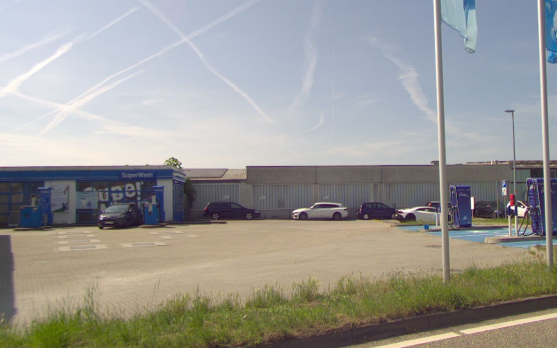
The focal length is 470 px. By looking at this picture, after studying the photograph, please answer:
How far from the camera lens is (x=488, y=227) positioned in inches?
950

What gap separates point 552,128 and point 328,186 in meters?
33.6

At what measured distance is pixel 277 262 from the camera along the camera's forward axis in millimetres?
12375

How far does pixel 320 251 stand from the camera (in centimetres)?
1536

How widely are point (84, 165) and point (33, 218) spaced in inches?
197

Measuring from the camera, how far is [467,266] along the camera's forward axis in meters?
10.8

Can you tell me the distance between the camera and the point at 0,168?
32.1m

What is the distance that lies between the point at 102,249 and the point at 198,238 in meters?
4.64

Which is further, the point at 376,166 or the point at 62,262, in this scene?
the point at 376,166

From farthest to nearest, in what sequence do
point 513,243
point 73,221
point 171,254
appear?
1. point 73,221
2. point 513,243
3. point 171,254

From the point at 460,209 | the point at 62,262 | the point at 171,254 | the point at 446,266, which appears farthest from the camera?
the point at 460,209

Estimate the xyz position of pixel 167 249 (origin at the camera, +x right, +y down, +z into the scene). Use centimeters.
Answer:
(-374, 248, 1607)

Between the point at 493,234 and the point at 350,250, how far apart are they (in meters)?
8.89

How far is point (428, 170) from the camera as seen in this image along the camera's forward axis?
4183cm

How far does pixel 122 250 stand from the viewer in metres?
16.2

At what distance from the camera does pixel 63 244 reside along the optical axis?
60.7ft

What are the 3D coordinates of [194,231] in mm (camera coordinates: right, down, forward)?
(-4437, 2929, 25031)

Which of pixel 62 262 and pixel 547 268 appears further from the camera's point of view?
pixel 62 262

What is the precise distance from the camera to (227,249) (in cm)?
1596

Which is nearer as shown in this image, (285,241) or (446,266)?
(446,266)

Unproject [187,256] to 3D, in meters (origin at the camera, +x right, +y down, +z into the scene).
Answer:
(-2.71, 2.38, 14.10)

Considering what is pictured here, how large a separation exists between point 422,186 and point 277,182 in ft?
43.7

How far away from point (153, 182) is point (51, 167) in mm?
6691
